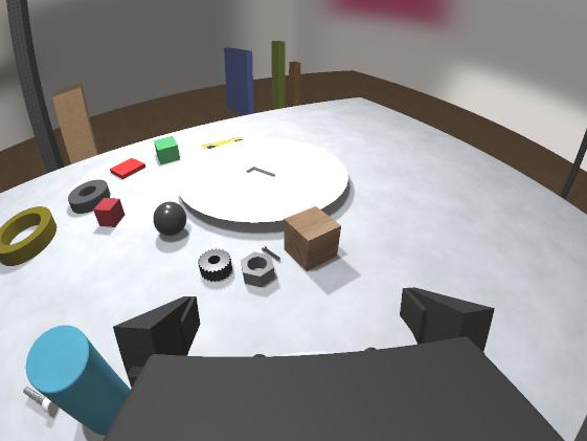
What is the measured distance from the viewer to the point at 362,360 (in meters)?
0.082

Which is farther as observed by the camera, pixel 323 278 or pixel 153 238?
pixel 153 238

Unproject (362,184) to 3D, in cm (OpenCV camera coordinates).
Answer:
(10.8, -5.6, 49.2)

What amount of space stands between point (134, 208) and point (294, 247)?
10.06 inches

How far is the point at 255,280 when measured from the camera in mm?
318

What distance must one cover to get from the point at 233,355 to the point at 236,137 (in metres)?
0.481

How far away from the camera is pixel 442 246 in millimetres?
376

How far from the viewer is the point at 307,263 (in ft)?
1.097

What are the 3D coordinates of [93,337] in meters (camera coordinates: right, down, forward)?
(-0.197, 0.113, 0.259)

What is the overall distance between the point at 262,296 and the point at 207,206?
159 millimetres

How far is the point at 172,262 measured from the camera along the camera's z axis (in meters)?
0.348

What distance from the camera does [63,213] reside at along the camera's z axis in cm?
42.6

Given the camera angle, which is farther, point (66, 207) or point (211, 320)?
point (66, 207)

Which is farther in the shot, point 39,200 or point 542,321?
point 39,200

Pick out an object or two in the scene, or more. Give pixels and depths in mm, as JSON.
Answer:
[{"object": "plate", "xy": [257, 191], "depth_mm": 463}, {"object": "ball", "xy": [170, 218], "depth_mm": 359}, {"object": "cylinder", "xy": [75, 377], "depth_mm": 146}, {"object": "gear", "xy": [215, 269], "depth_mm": 320}, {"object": "cube", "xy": [311, 238], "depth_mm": 319}, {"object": "bolt", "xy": [269, 251], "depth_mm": 359}]

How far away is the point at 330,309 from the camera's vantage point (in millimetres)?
301

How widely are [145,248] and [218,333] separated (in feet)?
0.524

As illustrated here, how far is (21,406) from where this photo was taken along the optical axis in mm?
184
